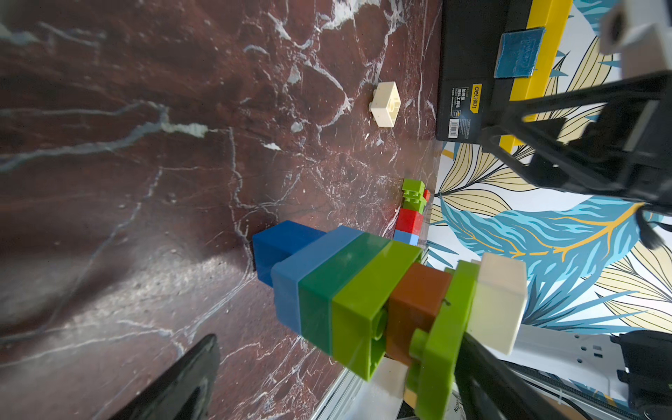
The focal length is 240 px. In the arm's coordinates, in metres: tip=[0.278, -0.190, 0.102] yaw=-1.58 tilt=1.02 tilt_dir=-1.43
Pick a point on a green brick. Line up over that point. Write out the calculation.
Green brick: at (323, 283)
Going straight down, the gripper lands at: (335, 342)
Offset right in the image ~ 0.011 m (measured parallel to the ground, though from here the point appears left of the landing spot)
Offset up in the image ~ 0.014 m
Image right, in the arm's axes = (cos(yaw), sin(yaw)) = (cos(-1.58), sin(-1.58)) = (-0.009, -1.000)
Image up, in the arm's axes = (-sin(yaw), cos(yaw)) = (1.000, -0.009)
Move = offset right * image right + offset up * image up = 0.011 * (-0.009, -1.000) + 0.014 * (1.000, -0.009) = (0.014, -0.011) m
Goal = tip + move = (0.278, -0.190) + (0.014, -0.011) = (0.292, -0.201) m
Length of the move = sqrt(0.014**2 + (-0.011)**2) = 0.018 m
Lined up to begin with (within 0.02 m)? 0.018 < 0.02, so yes
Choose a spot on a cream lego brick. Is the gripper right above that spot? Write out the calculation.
Cream lego brick: at (386, 104)
Going straight down, the gripper lands at: (335, 342)
Offset right in the image ~ 0.197 m
Offset up in the image ~ 0.095 m
Image right, in the arm's axes = (cos(yaw), sin(yaw)) = (cos(-1.58), sin(-1.58)) = (-0.009, -1.000)
Image up, in the arm's axes = (-sin(yaw), cos(yaw)) = (1.000, -0.009)
Move = offset right * image right + offset up * image up = 0.197 * (-0.009, -1.000) + 0.095 * (1.000, -0.009) = (0.093, -0.198) m
Goal = tip + move = (0.278, -0.190) + (0.093, -0.198) = (0.371, -0.388) m
Length of the move = sqrt(0.093**2 + (-0.198)**2) = 0.219 m
Lined up (within 0.02 m)? 0.219 >= 0.02, so no
